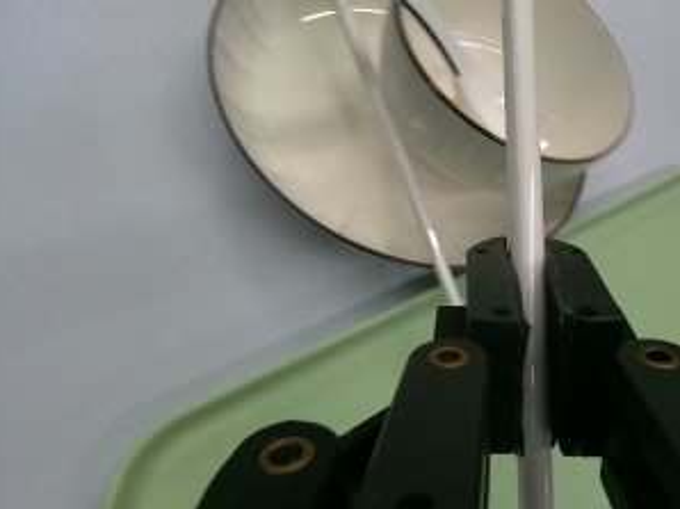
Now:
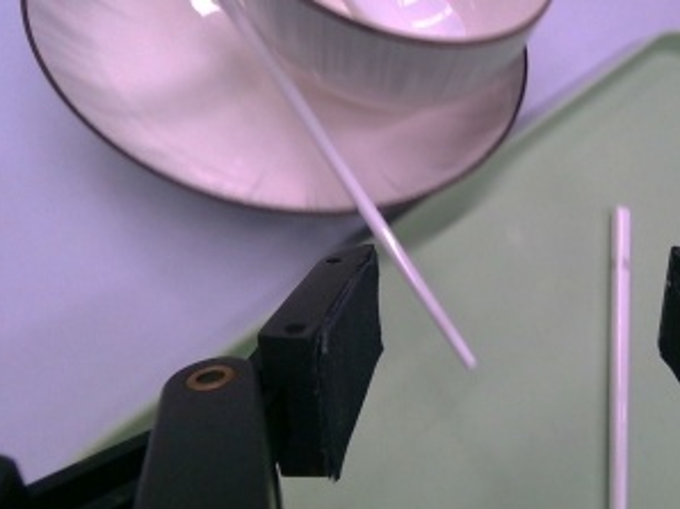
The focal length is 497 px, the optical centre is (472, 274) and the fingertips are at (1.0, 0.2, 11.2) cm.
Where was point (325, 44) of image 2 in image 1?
[446, 133]
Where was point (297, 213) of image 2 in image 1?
[376, 253]
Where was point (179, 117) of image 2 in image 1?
[299, 148]
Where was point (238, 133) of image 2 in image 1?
[341, 173]
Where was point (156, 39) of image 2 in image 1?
[293, 80]
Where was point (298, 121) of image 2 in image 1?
[397, 177]
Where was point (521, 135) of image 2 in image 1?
[568, 228]
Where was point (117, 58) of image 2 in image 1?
[265, 92]
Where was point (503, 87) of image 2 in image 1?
[563, 188]
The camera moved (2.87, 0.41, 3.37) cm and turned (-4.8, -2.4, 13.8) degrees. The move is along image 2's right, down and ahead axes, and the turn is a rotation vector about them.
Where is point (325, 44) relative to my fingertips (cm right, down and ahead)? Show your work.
Match in image 1: (446, 133)
Lens distortion: small
With the camera's turn undone = (446, 133) rotated by (4.8, 2.4, -13.8) degrees = (427, 96)
Disparity in x = 427 - 325 = 102 px
Pixels from centre = 427 - 472 = -45 px
Depth = (focal length * move right - pixels from centre * move ahead) / disparity = (497 * 2.87 - (-45) * 3.37) / 102 = (1426.39 - (-151.65)) / 102 = 1578.04 / 102 = 15.5 cm
Right of the camera = (x - centre x) * depth / focal length = (325 - 472) * 15.5 / 497 = -4.6 cm
Down from the camera = (y - centre y) * depth / focal length = (44 - 274) * 15.5 / 497 = -7.2 cm
Offset = (right, down, depth) - fingertips = (-4.6, -7.2, 15.5) - (1.0, 0.2, 11.2) = (-5.6, -7.4, 4.3) cm
Would closing now pinch that exact spot? no
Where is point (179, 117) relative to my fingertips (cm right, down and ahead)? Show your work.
Match in image 1: (299, 148)
Lens distortion: small
With the camera's turn undone = (299, 148) rotated by (4.8, 2.4, -13.8) degrees = (288, 149)
Disparity in x = 288 - 179 = 109 px
Pixels from centre = 288 - 472 = -184 px
Depth = (focal length * move right - pixels from centre * move ahead) / disparity = (497 * 2.87 - (-184) * 3.37) / 109 = (1426.39 - (-620.08)) / 109 = 2046.47 / 109 = 18.8 cm
Right of the camera = (x - centre x) * depth / focal length = (179 - 472) * 18.8 / 497 = -11.1 cm
Down from the camera = (y - centre y) * depth / focal length = (117 - 274) * 18.8 / 497 = -5.9 cm
Offset = (right, down, depth) - fingertips = (-11.1, -5.9, 18.8) - (1.0, 0.2, 11.2) = (-12.1, -6.1, 7.6) cm
Would closing now pinch that exact spot? no
